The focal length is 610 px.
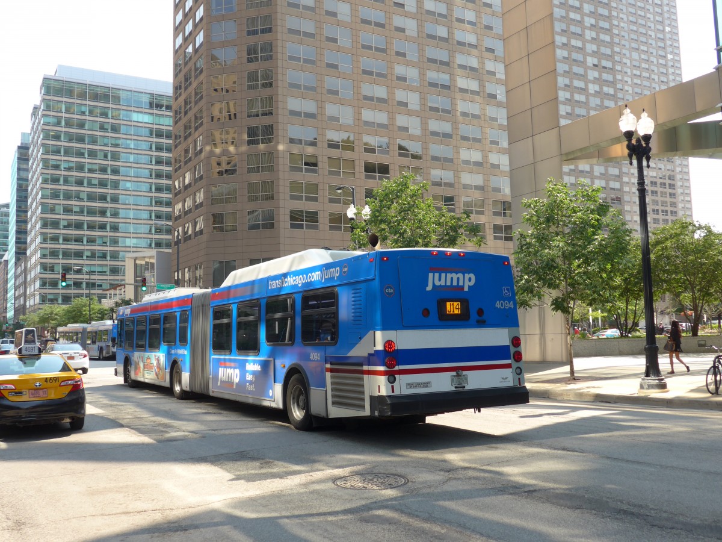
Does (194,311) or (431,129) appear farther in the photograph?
(431,129)

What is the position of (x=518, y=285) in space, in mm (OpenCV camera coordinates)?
(5214, 467, 20219)

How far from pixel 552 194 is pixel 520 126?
27.3 feet

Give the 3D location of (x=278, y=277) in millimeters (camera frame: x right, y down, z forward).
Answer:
(-1646, 139, 12273)

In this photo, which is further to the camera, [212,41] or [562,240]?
[212,41]

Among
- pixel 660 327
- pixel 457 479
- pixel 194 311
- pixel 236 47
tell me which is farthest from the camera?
pixel 236 47

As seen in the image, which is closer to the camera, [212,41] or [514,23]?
[514,23]

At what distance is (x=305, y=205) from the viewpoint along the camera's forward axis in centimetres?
5766

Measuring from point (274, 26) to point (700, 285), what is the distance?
42655mm

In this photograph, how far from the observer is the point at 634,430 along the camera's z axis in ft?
33.1

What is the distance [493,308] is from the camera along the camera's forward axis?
10312 millimetres

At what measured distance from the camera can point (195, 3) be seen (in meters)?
63.8

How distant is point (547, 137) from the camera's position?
26141 millimetres

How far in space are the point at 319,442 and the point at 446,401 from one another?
84.0 inches

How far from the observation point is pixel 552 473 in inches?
280

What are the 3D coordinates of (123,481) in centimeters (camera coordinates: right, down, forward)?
(-293, 259, 754)

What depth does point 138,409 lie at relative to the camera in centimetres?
1514

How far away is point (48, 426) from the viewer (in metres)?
12.6

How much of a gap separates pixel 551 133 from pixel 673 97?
6.32 m

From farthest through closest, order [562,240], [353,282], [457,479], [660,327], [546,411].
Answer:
1. [660,327]
2. [562,240]
3. [546,411]
4. [353,282]
5. [457,479]

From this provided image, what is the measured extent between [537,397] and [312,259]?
9.31 meters

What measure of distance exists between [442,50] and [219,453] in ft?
209

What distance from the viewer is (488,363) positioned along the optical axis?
32.9 ft
